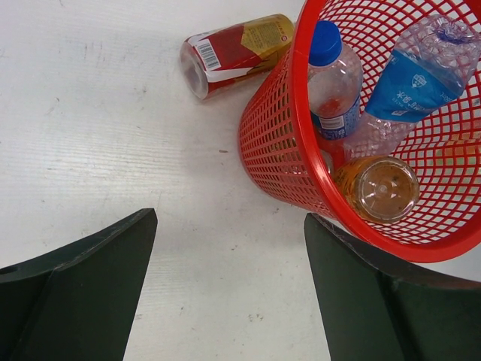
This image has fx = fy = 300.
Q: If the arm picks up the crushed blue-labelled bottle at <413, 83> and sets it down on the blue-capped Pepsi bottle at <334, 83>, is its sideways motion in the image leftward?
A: yes
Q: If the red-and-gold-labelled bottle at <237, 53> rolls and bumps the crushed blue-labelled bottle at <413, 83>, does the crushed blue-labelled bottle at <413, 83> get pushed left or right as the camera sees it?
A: right
